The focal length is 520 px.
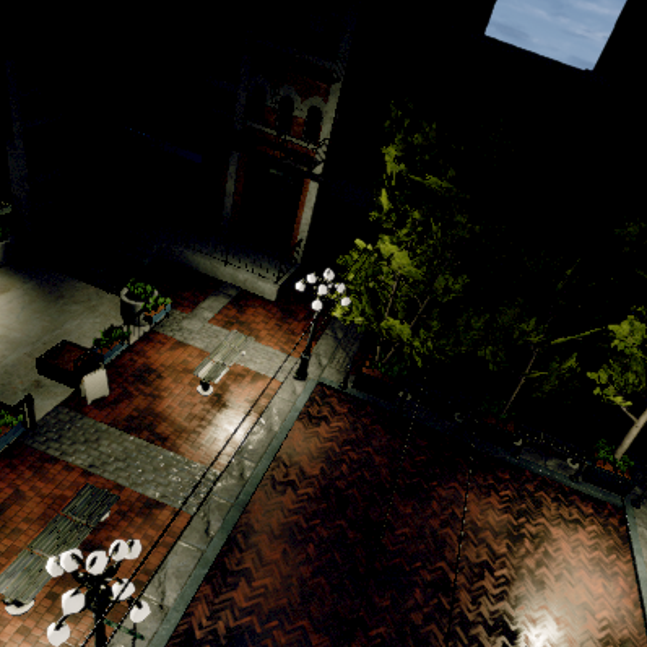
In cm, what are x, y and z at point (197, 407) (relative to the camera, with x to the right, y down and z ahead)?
(-322, 219, 1368)

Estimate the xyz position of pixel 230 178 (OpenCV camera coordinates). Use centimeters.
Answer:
(-327, -517, 1936)

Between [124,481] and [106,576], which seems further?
[124,481]

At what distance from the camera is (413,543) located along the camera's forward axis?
11778 mm

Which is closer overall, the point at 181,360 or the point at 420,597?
the point at 420,597

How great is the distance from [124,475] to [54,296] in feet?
23.0

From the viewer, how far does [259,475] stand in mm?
12275

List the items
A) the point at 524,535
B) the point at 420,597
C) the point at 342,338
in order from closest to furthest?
the point at 420,597, the point at 524,535, the point at 342,338

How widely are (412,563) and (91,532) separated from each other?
6754 mm

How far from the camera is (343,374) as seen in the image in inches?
633

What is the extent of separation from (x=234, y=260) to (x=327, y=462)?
8.87 m

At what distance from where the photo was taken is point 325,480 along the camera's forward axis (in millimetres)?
12768

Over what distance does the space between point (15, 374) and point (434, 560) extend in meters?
11.0

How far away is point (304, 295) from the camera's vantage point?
63.6ft

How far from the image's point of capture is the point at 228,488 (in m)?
11.8

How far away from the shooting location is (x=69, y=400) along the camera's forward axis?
42.6ft

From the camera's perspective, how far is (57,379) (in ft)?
43.3

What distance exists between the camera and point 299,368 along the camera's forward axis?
15.2 meters

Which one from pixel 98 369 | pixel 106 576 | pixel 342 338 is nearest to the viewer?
pixel 106 576

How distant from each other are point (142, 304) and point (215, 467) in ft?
17.3

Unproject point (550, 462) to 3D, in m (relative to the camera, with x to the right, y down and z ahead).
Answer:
(6.83, 4.17, 14.89)

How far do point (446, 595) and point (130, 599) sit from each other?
23.6ft

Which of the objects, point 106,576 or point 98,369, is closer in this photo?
point 106,576
